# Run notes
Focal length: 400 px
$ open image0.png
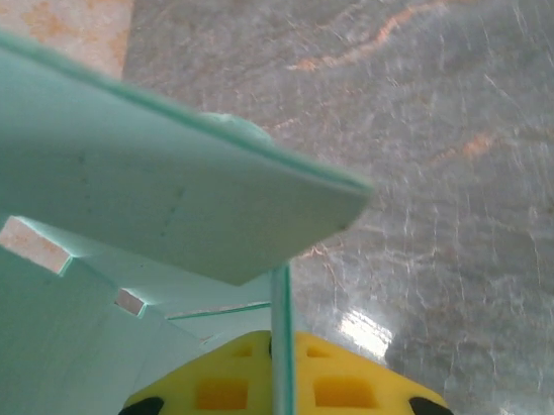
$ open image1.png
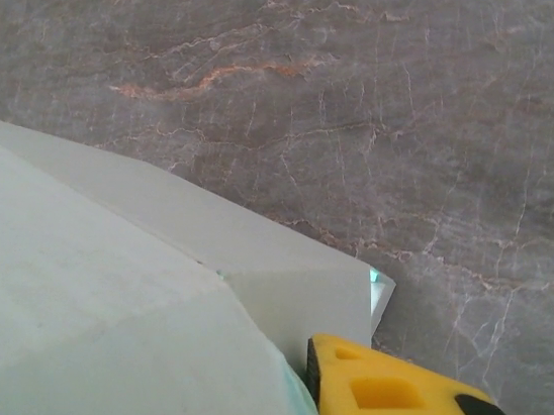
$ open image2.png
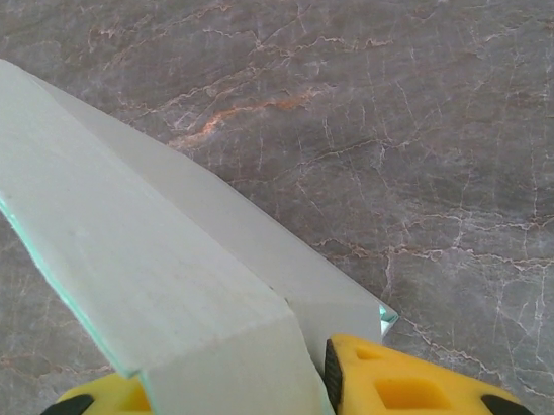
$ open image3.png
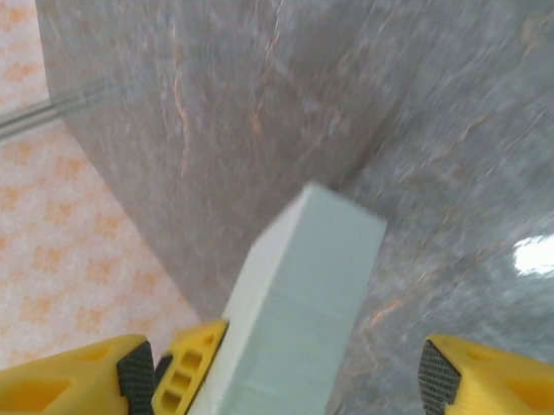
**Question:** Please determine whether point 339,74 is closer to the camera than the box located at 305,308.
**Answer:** no

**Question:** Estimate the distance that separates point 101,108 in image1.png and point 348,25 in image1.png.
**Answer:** 20.7 cm

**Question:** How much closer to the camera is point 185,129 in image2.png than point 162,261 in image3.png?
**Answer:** 46.5 cm

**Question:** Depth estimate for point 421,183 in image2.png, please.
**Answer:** 21.2 cm

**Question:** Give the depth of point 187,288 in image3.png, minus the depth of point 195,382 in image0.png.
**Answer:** 64.8 cm

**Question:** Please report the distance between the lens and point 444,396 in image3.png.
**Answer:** 8.0 cm

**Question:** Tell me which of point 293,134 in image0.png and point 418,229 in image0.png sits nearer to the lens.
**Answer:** point 418,229 in image0.png

